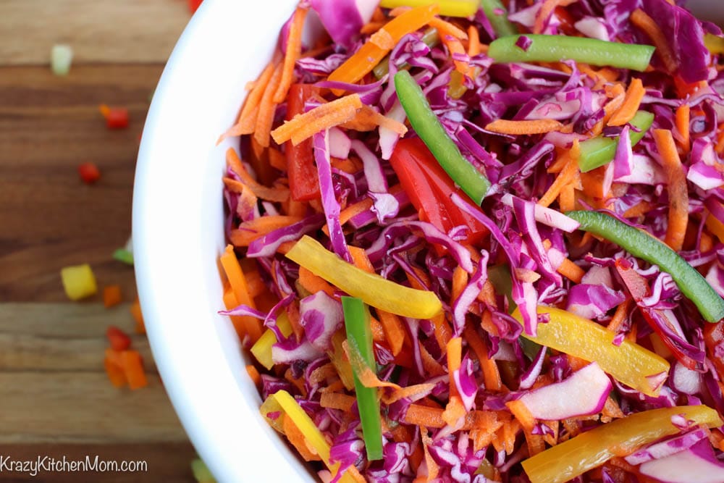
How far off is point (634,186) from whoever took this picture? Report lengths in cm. Depth: 32 centimetres.
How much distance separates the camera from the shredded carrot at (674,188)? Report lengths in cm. Depth: 32 centimetres.
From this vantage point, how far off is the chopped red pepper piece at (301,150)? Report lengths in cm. Maybe 32 centimetres.
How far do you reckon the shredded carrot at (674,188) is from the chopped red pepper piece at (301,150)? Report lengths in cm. Estimated: 12 centimetres.
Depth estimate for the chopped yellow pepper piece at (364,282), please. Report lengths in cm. I'd estimate 30 centimetres.
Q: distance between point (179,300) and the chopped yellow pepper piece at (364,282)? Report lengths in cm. Around 6 centimetres.
